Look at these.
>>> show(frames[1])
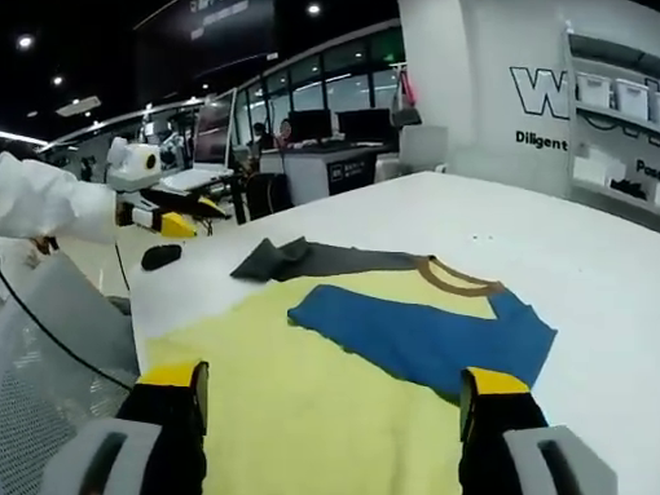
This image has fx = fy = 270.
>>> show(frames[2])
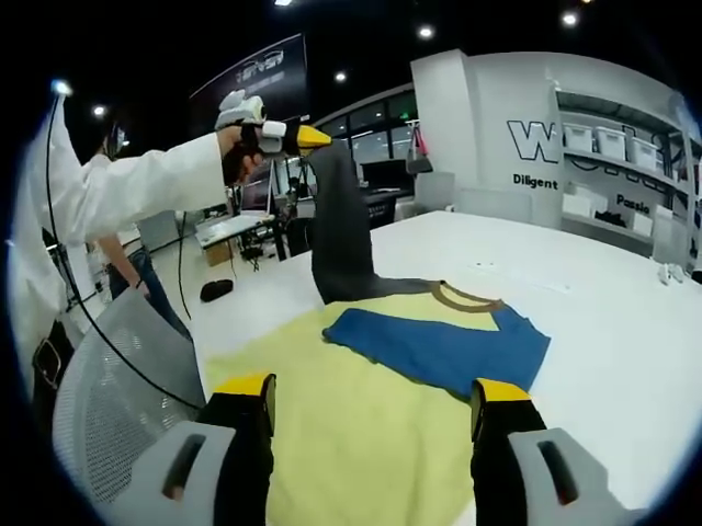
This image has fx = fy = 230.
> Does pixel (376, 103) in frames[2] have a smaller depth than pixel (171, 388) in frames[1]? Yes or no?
no
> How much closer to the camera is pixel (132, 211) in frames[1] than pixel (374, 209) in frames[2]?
2.110 metres
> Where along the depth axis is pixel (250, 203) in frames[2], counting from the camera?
around 0.802 metres
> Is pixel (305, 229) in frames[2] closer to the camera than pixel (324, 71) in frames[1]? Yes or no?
yes
